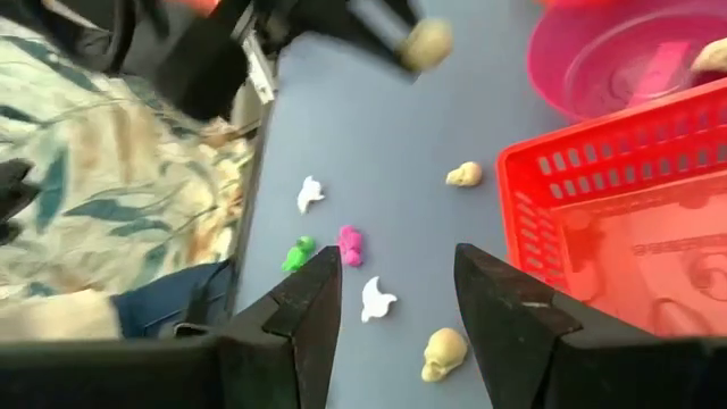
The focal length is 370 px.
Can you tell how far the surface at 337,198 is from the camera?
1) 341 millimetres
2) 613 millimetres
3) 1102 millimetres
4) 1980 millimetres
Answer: 1
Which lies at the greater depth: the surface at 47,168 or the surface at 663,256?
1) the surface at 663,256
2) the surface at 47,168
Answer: 2
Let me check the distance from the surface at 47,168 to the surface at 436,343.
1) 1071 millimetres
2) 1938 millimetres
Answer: 2
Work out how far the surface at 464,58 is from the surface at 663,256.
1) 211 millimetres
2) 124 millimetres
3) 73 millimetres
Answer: 1
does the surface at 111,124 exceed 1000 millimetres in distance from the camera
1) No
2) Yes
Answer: 2
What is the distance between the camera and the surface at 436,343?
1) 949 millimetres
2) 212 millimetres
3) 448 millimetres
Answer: 2
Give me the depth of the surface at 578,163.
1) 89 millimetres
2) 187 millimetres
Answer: 2
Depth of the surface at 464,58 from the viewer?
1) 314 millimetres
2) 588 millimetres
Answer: 1
